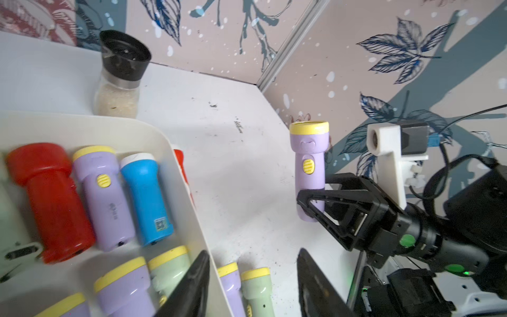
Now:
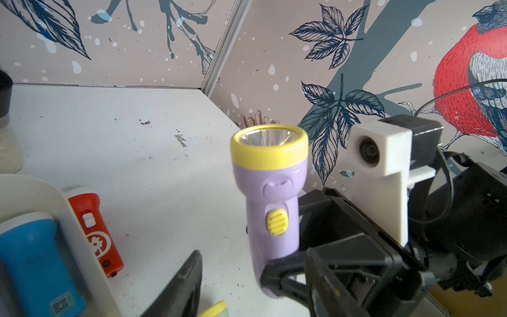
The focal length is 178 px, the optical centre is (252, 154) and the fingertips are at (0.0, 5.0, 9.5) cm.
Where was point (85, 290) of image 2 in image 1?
[172, 220]
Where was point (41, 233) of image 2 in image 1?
[151, 170]
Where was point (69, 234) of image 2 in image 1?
[167, 176]
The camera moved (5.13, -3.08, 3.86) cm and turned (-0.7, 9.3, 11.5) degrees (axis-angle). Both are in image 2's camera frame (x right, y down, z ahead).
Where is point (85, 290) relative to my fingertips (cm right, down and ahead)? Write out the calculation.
Match in image 1: (172, 220)
Lens distortion: small
With the camera's turn undone = (172, 220) rotated by (0.7, -9.3, -11.5) degrees = (151, 242)
Parallax in x = 151 − 85 = 66 px
Pixels from centre = 151 − 252 = -101 px
Depth = (focal length × move right − pixels from centre × move ahead) / parallax = (178 × 5.13 − (-101) × 3.86) / 66 = (913.14 − (-389.86)) / 66 = 1303 / 66 = 19.7 cm
Right of the camera ≈ -18.6 cm
Down from the camera ≈ 14.1 cm
From the fingertips = (right, down, depth) − fingertips = (-18.6, 14.1, 19.7) − (0.0, 5.0, 9.5) = (-18.6, 9.1, 10.2) cm
Is that point where the fingertips would close? no
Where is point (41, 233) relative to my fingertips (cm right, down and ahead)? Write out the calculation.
Match in image 1: (151, 170)
Lens distortion: small
With the camera's turn undone = (151, 170) rotated by (0.7, -9.3, -11.5) degrees = (115, 195)
Parallax in x = 115 − 41 = 74 px
Pixels from centre = 115 − 252 = -137 px
Depth = (focal length × move right − pixels from centre × move ahead) / parallax = (178 × 5.13 − (-137) × 3.86) / 74 = (913.14 − (-528.82)) / 74 = 1441.96 / 74 = 19.5 cm
Right of the camera ≈ -23.2 cm
Down from the camera ≈ 8.1 cm
From the fingertips = (right, down, depth) − fingertips = (-23.2, 8.1, 19.5) − (0.0, 5.0, 9.5) = (-23.2, 3.1, 10.0) cm
Is that point where the fingertips would close? no
